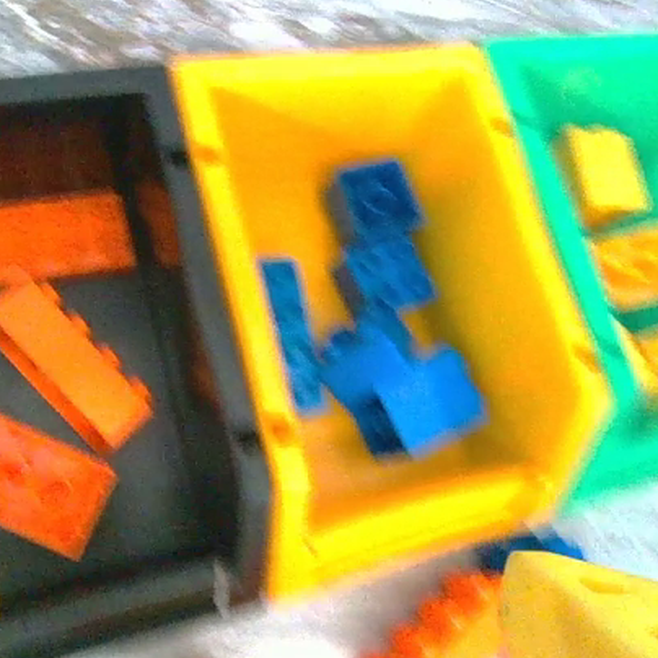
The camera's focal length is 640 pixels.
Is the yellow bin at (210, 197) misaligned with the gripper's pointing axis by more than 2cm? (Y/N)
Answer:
Y
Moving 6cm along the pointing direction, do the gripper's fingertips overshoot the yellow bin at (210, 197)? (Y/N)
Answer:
N
